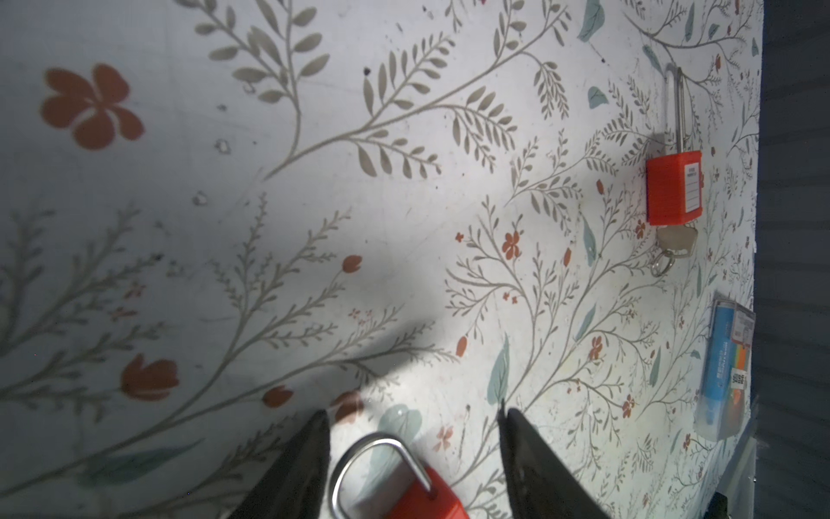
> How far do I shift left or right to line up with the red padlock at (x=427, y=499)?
right: 0.2 inches
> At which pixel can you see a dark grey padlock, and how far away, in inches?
The camera can't see the dark grey padlock from here.
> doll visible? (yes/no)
no
